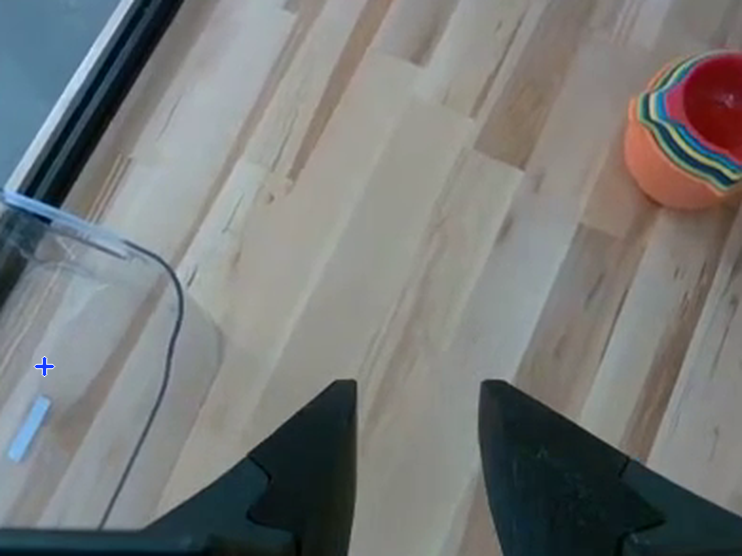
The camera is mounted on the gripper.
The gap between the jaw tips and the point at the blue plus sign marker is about thirty-five centimetres.
